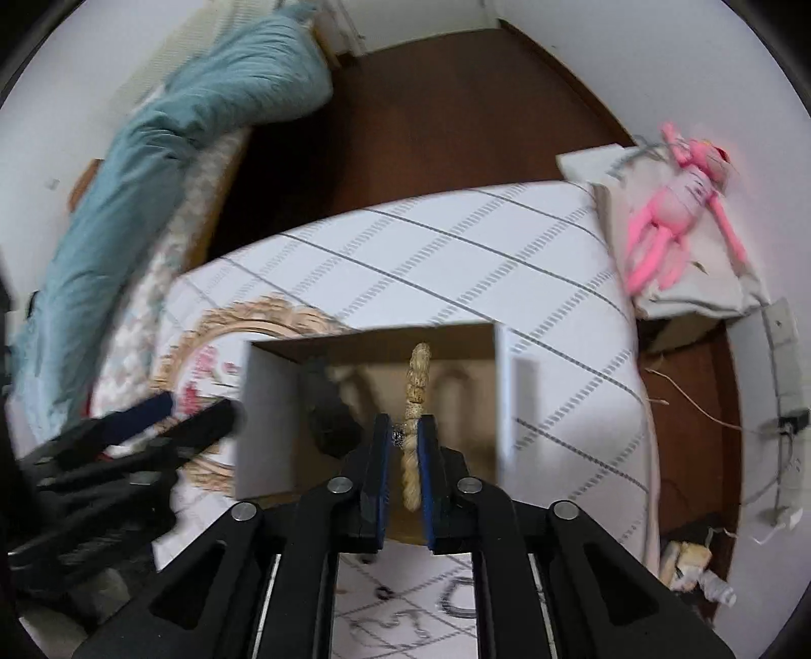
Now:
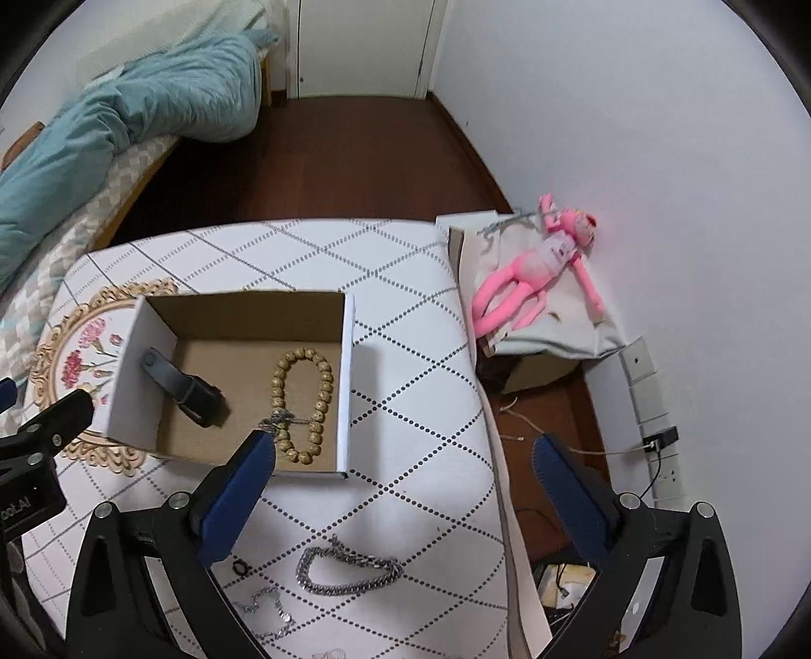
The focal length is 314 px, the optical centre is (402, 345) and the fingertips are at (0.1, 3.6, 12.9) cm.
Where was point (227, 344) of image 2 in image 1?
[359, 366]
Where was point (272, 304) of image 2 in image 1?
[410, 336]
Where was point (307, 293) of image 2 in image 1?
[451, 326]
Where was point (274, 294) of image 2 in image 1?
[412, 329]
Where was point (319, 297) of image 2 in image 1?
[466, 328]
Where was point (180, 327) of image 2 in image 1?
[301, 358]
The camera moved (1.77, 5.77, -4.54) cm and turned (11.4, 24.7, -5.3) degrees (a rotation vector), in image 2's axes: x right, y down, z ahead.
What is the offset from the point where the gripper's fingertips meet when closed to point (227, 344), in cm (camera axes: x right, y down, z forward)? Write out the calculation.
Match in image 1: (359, 366)
Lens distortion: large, but it has little effect on this depth
Corrected for the turn = (359, 366) rotated by (-11.4, -24.7, 5.3) degrees = (191, 429)
Parallax in y = 429 − 344 = 85 px
Pixels from centre = 429 − 345 = 84 px
Depth = (focal length × move down − pixels from centre × move ahead) / parallax = (314 × 5.77 − 84 × (-4.54)) / 85 = (1811.78 − (-381.36)) / 85 = 2193.14 / 85 = 25.8 cm
Right of the camera ≈ -16.2 cm
Down from the camera ≈ -0.1 cm
Offset = (right, down, depth) − fingertips = (-16.2, -0.1, 25.8) − (0.1, 3.6, 12.9) = (-16.3, -3.7, 12.9) cm
Between the fingers? no
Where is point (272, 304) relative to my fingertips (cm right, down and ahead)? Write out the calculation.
Match in image 1: (410, 336)
Lens distortion: small
Corrected for the turn = (410, 336) rotated by (-11.4, -24.7, 5.3) degrees = (264, 396)
Parallax in y = 396 − 304 = 92 px
Pixels from centre = 396 − 345 = 51 px
Depth = (focal length × move down − pixels from centre × move ahead) / parallax = (314 × 5.77 − 51 × (-4.54)) / 92 = (1811.78 − (-231.54)) / 92 = 2043.32 / 92 = 22.2 cm
Right of the camera ≈ -9.9 cm
Down from the camera ≈ -3.1 cm
Offset = (right, down, depth) − fingertips = (-9.9, -3.1, 22.2) − (0.1, 3.6, 12.9) = (-10.0, -6.7, 9.3) cm
Between the fingers? no
